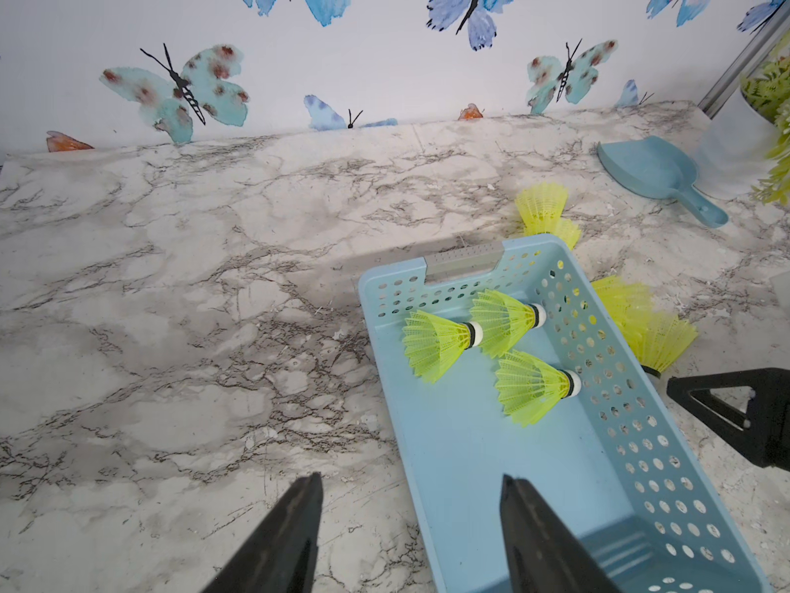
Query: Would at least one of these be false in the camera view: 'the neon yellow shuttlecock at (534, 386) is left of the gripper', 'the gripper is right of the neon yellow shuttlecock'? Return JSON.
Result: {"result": "yes"}
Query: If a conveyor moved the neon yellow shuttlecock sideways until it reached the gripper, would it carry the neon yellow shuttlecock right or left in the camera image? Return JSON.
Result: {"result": "left"}
